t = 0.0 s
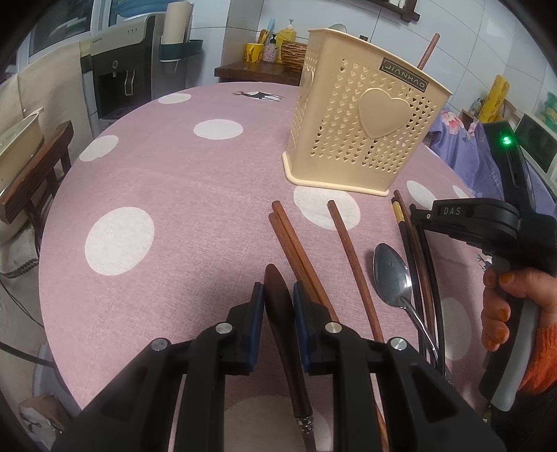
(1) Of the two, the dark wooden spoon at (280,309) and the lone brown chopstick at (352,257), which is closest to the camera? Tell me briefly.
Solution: It's the dark wooden spoon.
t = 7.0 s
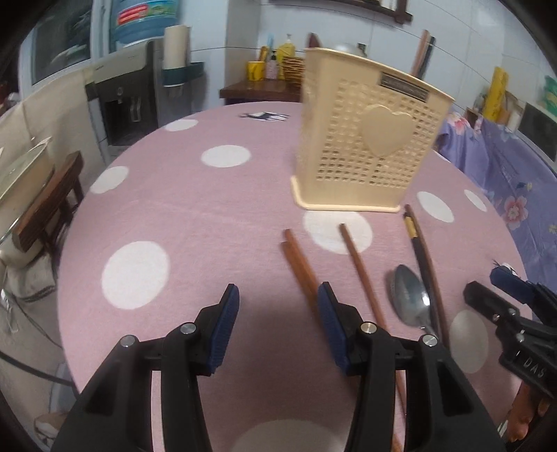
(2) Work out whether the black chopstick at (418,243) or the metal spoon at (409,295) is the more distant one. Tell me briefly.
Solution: I think the black chopstick.
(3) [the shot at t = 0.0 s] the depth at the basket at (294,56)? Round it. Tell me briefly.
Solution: The camera is 0.59 m from the basket at (294,56).
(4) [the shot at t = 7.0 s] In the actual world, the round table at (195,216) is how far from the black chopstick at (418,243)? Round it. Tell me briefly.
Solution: Close to 0.23 m.
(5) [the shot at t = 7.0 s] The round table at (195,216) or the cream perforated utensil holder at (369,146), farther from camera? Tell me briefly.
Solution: I'd go with the round table.
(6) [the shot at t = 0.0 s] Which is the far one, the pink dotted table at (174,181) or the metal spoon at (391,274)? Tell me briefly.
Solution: Farther: the pink dotted table
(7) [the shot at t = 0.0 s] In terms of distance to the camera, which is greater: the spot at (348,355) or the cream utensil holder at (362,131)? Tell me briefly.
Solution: The cream utensil holder at (362,131), I'd say.
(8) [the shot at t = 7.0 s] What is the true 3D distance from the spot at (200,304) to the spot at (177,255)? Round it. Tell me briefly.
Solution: That's roughly 0.05 m.
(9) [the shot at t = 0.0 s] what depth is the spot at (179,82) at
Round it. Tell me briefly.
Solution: Roughly 0.66 m.
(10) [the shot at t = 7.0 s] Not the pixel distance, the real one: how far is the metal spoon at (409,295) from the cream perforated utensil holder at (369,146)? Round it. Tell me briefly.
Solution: Around 0.13 m.
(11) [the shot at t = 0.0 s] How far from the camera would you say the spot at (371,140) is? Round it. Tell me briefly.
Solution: 0.18 m or so.
